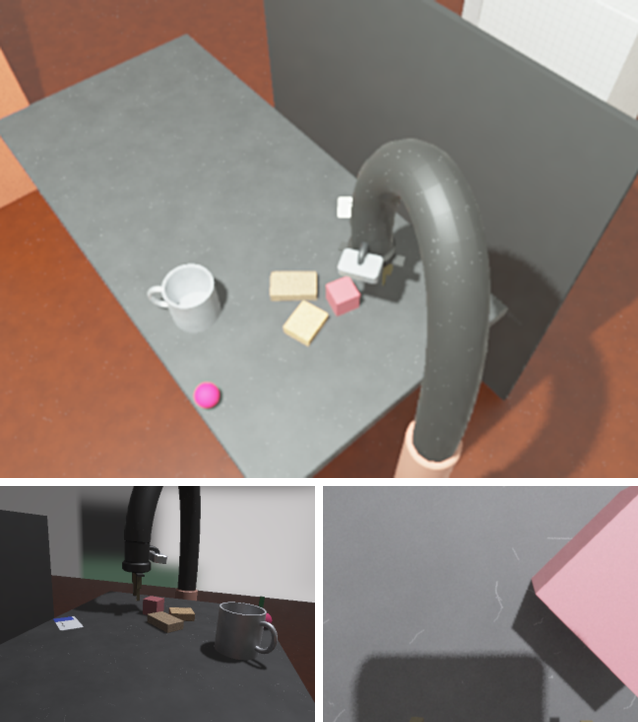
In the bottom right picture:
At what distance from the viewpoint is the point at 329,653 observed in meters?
0.16

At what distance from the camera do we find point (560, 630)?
14.9 cm

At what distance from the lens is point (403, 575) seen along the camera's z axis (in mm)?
152

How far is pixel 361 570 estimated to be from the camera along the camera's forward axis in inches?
6.06

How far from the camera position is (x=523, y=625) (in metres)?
0.15

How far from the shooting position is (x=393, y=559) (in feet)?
0.50

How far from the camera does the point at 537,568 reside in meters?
0.15
